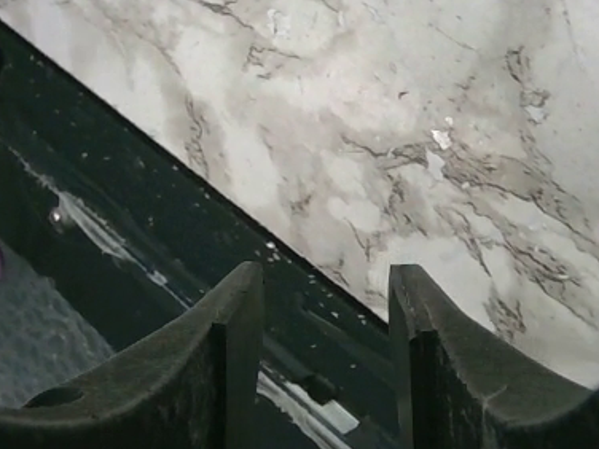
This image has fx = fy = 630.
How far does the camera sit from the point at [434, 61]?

24.0 cm

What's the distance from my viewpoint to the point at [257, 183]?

30.2 cm

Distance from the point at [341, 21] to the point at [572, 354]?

16.3 cm

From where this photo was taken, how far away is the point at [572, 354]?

23.4 cm

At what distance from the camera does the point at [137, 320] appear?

36.5 cm

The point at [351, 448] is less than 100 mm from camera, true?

no

